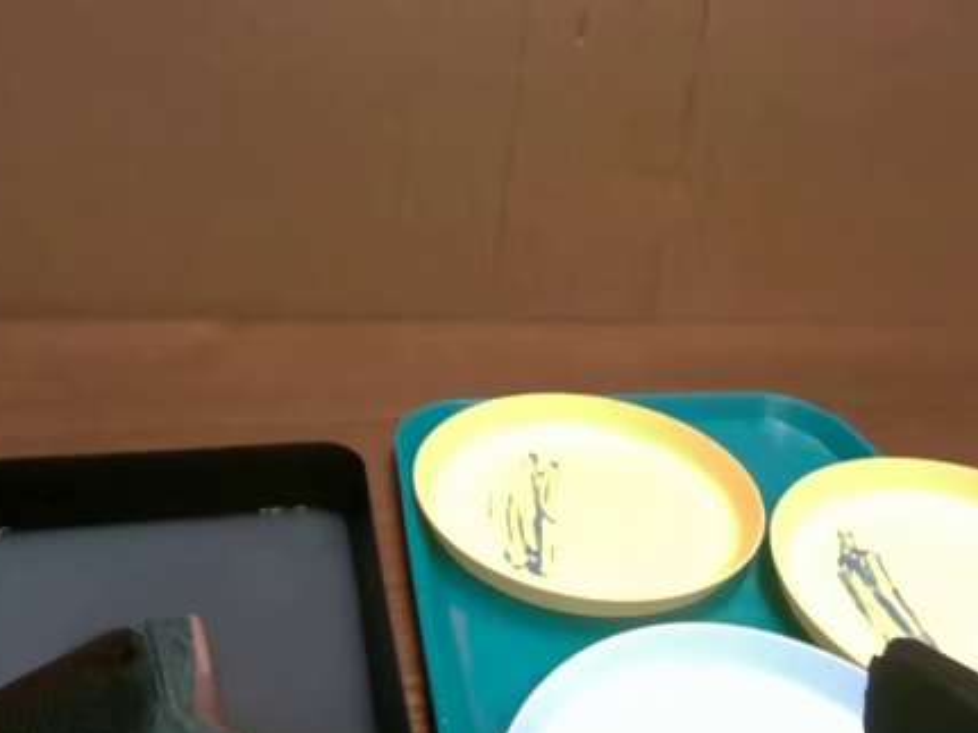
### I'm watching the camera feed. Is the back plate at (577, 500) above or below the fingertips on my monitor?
Above.

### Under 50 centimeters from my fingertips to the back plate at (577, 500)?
Yes.

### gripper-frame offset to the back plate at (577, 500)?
Right by 3.5 centimeters, down by 15.4 centimeters, forward by 27.8 centimeters.

